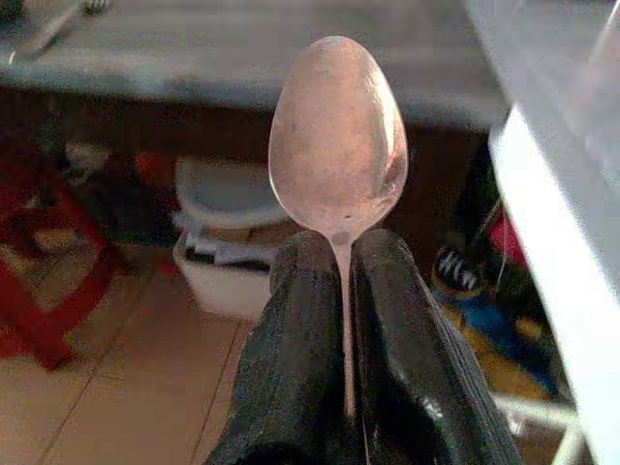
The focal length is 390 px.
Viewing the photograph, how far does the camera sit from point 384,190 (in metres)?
0.12

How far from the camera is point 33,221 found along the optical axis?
902 mm

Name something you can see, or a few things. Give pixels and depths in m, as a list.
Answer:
- metal spoon (339, 135): 0.124 m

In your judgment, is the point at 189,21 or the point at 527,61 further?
the point at 189,21

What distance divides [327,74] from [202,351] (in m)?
0.87

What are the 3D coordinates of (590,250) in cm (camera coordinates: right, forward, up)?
(12.6, 17.5, -1.0)

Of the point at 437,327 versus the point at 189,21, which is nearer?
the point at 437,327

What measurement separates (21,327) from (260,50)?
78.5 centimetres

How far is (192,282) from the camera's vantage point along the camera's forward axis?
33.96 inches

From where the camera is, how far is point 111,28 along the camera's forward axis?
1.255 ft

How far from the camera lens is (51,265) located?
1.00m

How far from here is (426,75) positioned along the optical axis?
0.991 ft

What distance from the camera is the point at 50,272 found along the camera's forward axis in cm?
98.8

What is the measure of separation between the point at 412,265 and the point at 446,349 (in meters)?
0.02

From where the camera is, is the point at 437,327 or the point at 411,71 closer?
the point at 437,327

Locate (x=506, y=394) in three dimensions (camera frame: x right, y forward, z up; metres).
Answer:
(0.304, 0.605, -0.257)

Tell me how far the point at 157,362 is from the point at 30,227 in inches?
17.35

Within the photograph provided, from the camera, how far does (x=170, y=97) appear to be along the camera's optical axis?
0.30 meters
